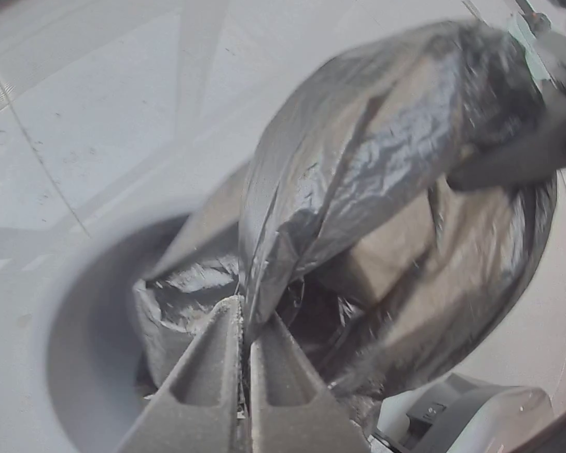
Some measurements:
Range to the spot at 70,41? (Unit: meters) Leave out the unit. 0.288
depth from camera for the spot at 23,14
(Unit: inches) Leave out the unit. 9.4
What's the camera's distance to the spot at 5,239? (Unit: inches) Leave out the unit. 10.3
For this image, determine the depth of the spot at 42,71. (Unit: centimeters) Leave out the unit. 27.2
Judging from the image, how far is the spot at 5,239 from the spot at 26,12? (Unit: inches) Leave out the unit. 16.3
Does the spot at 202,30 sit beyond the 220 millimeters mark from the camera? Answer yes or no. Yes
